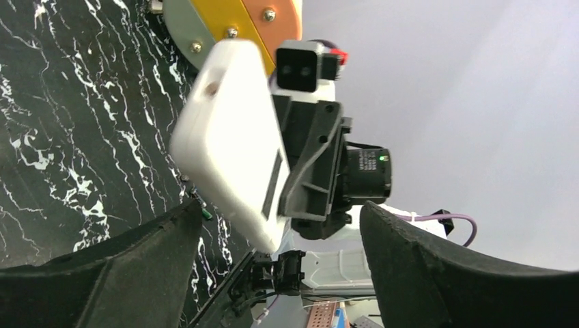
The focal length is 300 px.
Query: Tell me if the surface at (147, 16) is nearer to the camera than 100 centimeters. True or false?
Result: True
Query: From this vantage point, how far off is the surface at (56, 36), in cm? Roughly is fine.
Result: About 37 centimeters from the camera.
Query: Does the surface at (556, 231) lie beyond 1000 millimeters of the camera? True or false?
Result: False
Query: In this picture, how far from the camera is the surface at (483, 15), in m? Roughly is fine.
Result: Roughly 0.63 meters.
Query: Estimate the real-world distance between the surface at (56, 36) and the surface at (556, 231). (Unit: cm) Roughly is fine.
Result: Approximately 106 centimeters.
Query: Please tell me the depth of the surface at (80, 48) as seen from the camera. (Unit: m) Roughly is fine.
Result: 0.39 meters from the camera.
